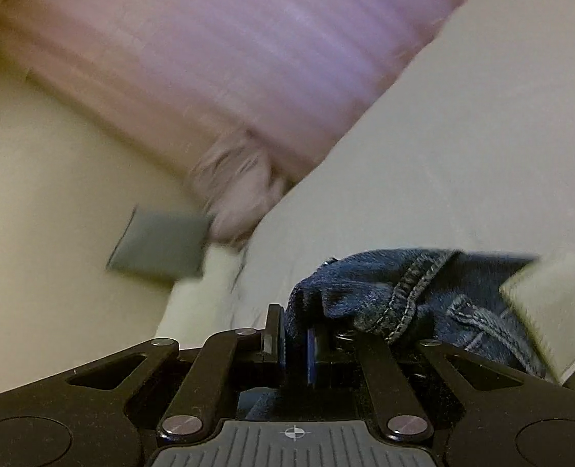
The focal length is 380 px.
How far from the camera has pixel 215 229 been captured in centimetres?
193.5

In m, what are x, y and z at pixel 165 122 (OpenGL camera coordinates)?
(-0.735, 0.663, -2.106)

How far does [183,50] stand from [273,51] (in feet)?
1.633

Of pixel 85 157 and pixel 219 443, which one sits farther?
pixel 85 157

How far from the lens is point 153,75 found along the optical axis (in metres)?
1.908

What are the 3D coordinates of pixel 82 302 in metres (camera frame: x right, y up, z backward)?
(-0.875, -0.298, -1.427)

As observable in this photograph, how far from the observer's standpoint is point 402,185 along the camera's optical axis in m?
0.896

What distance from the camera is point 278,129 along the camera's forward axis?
80.84 inches

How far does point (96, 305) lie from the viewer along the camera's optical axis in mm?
1462

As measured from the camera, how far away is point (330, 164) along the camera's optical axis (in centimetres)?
138.3

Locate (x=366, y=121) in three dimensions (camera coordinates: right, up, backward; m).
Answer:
(0.286, 0.404, -1.303)

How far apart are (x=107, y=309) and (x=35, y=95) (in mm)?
1565

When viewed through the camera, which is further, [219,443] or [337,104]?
[337,104]

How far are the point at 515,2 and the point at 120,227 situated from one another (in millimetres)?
1965

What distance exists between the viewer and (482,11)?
92.1 cm

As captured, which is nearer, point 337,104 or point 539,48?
point 539,48

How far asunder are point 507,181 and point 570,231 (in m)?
0.184

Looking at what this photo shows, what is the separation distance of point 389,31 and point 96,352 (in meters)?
1.952

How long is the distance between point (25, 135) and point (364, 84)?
1908mm

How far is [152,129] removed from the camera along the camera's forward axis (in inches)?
84.75

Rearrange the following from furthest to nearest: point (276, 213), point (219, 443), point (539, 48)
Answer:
1. point (276, 213)
2. point (539, 48)
3. point (219, 443)

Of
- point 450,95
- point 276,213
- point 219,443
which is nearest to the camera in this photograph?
point 219,443

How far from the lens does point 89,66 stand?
6.192ft
